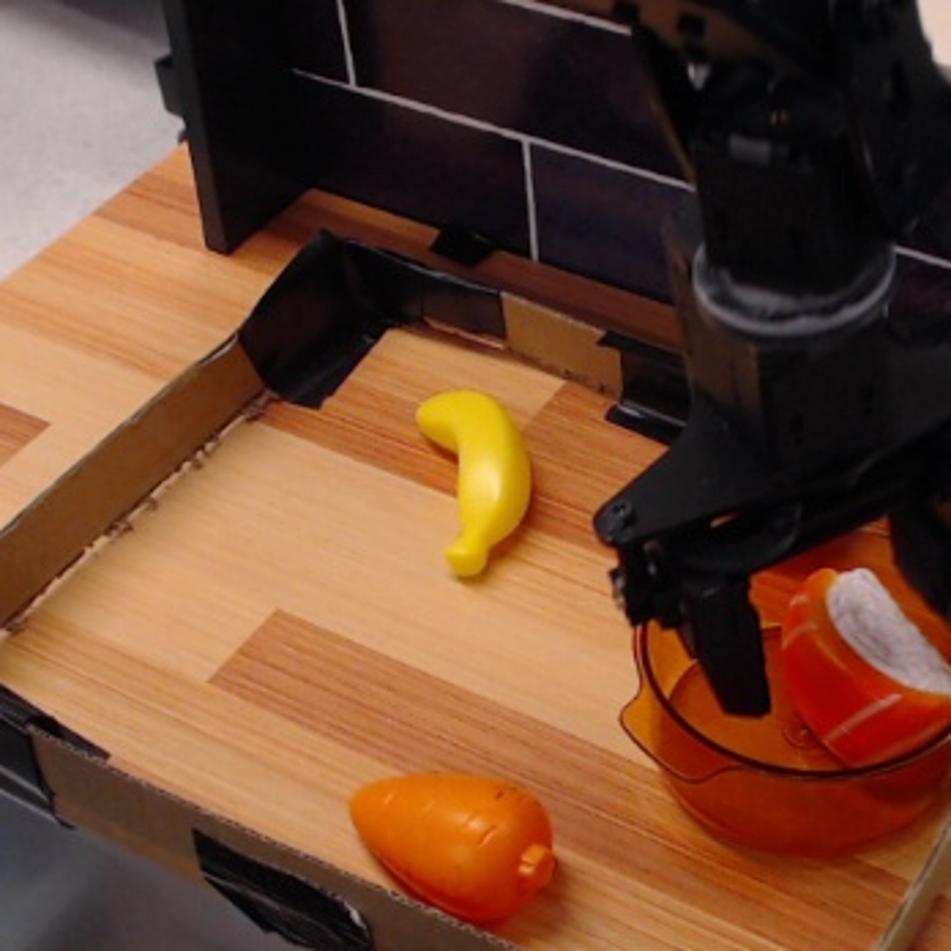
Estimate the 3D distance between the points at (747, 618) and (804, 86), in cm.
11.5
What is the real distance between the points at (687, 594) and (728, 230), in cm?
7.9
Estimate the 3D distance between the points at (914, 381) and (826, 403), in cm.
3.6
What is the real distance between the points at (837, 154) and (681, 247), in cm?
5.4
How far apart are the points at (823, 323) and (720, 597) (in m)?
0.070
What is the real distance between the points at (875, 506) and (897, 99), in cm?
10.5
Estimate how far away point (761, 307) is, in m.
0.317
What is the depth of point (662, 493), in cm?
35.2
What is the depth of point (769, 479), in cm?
35.0
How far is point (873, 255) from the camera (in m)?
0.320
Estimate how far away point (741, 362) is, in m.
0.335
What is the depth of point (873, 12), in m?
0.271
